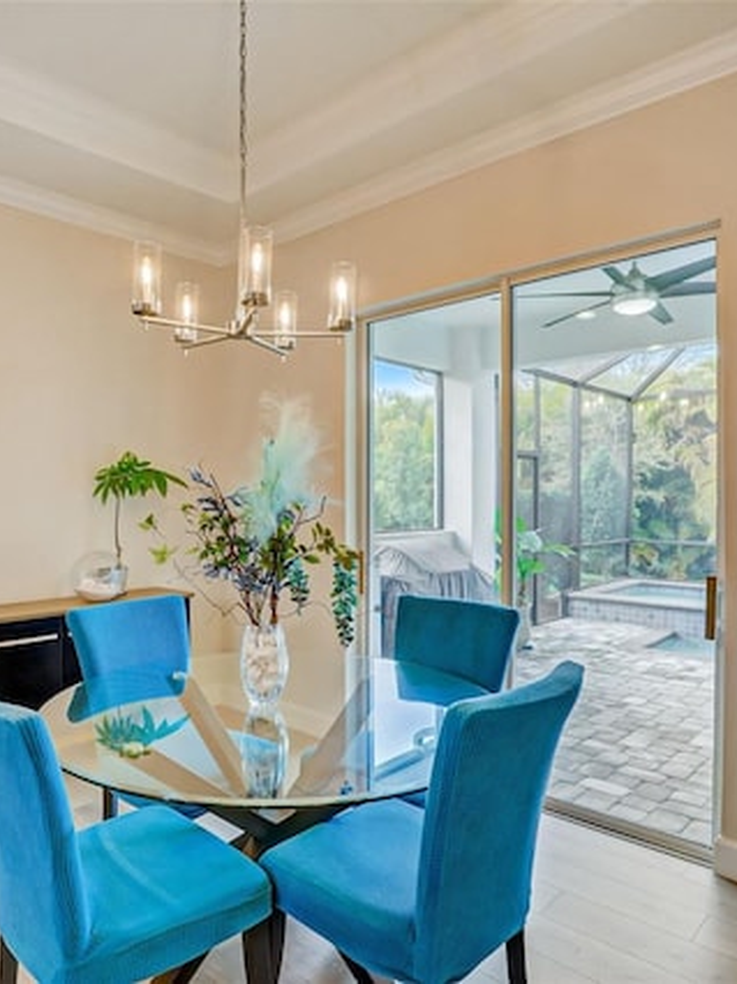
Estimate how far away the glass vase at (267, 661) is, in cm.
210.2
